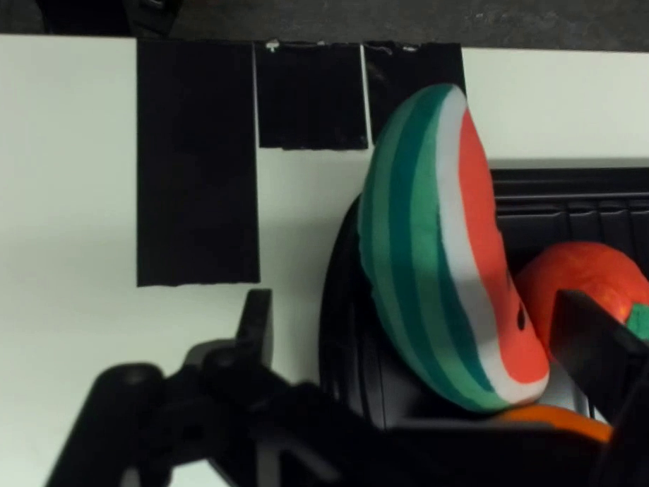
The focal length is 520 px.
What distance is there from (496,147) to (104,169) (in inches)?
7.14

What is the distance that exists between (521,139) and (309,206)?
114mm

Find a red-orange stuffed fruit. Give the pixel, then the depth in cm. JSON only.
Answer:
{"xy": [587, 276], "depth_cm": 20.5}

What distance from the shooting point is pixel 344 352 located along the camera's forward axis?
197mm

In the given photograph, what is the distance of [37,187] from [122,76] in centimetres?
5.8

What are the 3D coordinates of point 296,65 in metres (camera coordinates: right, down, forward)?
(-0.013, -0.082, 0.237)

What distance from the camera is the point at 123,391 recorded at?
4.00 inches

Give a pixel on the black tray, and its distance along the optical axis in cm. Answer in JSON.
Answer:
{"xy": [618, 188], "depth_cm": 23.9}

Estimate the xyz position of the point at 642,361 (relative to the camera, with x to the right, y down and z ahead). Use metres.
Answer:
(0.073, 0.027, 0.121)

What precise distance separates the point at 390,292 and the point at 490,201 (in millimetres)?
44

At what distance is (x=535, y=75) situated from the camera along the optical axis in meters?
0.27

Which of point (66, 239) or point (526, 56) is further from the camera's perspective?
point (526, 56)

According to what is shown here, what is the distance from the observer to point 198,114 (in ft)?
0.73

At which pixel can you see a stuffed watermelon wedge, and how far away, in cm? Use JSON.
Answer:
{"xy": [441, 262], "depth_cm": 15.9}

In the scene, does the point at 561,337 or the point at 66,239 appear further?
the point at 66,239

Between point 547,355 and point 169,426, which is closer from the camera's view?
point 169,426

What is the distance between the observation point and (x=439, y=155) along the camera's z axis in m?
0.16

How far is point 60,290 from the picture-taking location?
0.20 metres

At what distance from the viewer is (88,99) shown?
0.21 m

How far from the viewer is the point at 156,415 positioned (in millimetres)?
101
